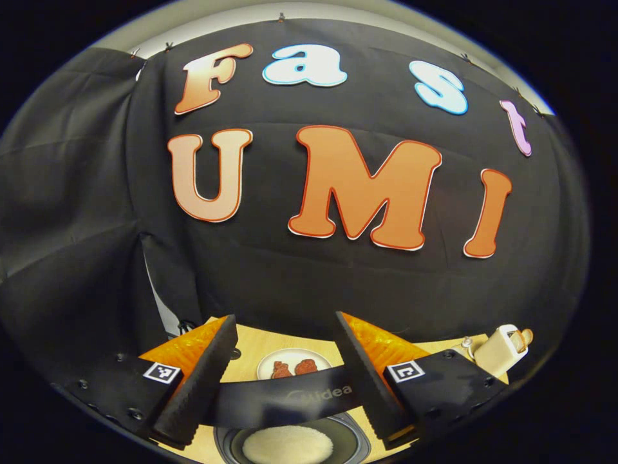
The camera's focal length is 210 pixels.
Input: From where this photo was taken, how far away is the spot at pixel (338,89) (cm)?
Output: ~40.3cm
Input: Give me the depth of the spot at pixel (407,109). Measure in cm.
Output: ~39.6cm
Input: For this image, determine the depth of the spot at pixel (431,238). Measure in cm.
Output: ~49.1cm
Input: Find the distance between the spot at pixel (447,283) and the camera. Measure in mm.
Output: ~521mm
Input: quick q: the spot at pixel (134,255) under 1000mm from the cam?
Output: Yes
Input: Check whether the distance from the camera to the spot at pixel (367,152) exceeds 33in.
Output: No
